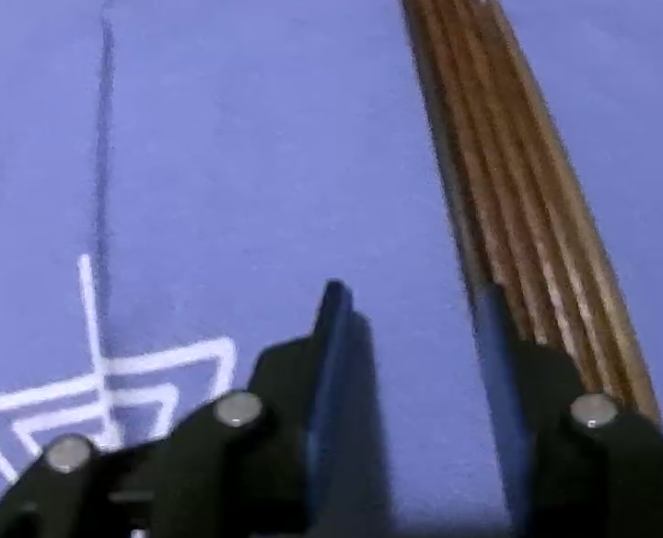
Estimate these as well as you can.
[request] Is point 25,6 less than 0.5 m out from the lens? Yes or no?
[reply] Yes.
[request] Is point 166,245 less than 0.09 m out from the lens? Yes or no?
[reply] No.
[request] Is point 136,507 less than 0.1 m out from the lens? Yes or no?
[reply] Yes.
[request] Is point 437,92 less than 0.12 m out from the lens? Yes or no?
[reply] No.
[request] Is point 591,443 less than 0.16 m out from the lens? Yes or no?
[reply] Yes.
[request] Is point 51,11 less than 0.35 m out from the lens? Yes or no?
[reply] Yes.
